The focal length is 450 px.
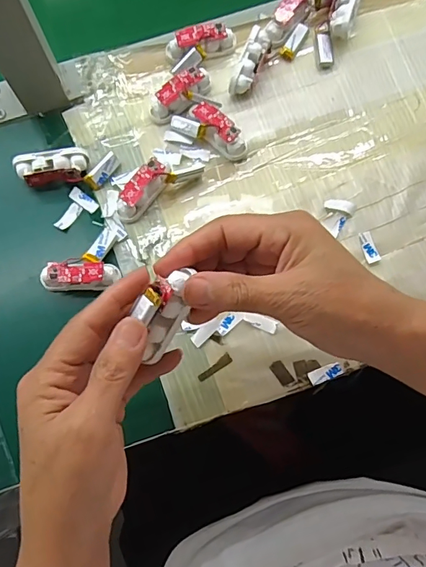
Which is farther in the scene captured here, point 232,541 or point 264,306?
point 232,541

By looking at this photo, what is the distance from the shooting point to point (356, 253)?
1.214 feet

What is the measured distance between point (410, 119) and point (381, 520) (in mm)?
340

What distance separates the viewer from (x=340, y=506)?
378mm

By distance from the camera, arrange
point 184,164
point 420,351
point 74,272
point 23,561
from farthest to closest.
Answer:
point 184,164 → point 74,272 → point 420,351 → point 23,561

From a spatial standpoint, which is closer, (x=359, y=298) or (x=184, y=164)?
(x=359, y=298)

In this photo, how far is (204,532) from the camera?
415mm

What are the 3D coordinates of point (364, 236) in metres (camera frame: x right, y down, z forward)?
(0.123, -0.038, 0.372)

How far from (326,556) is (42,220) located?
360 mm

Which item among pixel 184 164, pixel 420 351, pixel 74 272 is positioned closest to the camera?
pixel 420 351

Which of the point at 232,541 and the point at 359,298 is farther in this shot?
the point at 232,541

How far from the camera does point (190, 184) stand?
38.5 centimetres

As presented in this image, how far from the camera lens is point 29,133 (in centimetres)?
40.3

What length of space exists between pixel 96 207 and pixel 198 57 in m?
0.16

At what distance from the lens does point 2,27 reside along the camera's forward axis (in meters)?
0.32

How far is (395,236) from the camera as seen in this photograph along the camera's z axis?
1.223 feet

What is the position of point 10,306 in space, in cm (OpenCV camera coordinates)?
(-16.5, 1.9, 35.7)

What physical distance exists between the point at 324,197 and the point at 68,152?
0.22 metres

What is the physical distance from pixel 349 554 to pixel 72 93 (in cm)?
45.0

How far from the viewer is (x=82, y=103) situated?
40.4cm

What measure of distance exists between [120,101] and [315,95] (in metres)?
0.17

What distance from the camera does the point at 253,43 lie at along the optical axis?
0.40 m

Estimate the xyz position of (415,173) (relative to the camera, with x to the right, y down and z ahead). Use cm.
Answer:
(17.0, -9.3, 38.8)
